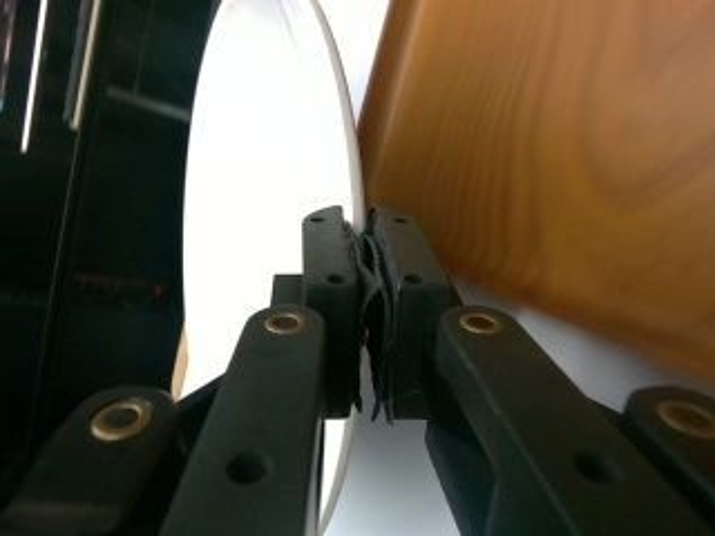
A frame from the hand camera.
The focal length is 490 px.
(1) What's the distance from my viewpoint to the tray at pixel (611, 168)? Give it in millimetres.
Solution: Judging by eye, the tray at pixel (611, 168) is 144 mm from the camera.
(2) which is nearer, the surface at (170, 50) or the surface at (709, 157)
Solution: The surface at (170, 50) and the surface at (709, 157) differ in depth, and the closer of them is the surface at (709, 157).
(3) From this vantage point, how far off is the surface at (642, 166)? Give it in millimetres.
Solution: The distance between the lens and the surface at (642, 166) is 137 mm.
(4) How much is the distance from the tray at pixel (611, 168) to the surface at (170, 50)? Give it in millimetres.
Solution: distance from the tray at pixel (611, 168) to the surface at (170, 50) is roughly 1830 mm
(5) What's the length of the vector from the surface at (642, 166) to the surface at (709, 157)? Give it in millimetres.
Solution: distance from the surface at (642, 166) to the surface at (709, 157) is roughly 15 mm
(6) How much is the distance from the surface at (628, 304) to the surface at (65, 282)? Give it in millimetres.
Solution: The straight-line distance between the surface at (628, 304) and the surface at (65, 282) is 1442 mm.
